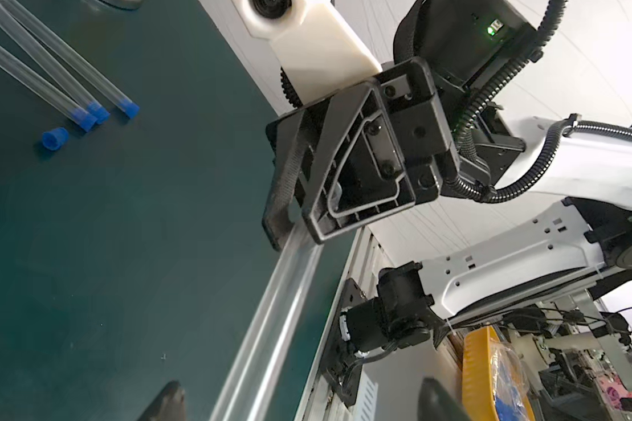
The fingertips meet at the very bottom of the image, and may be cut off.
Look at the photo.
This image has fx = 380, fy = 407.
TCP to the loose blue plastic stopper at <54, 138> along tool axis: 26.5cm
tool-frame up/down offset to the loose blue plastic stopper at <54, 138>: 3.1cm down
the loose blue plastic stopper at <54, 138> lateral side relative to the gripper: left
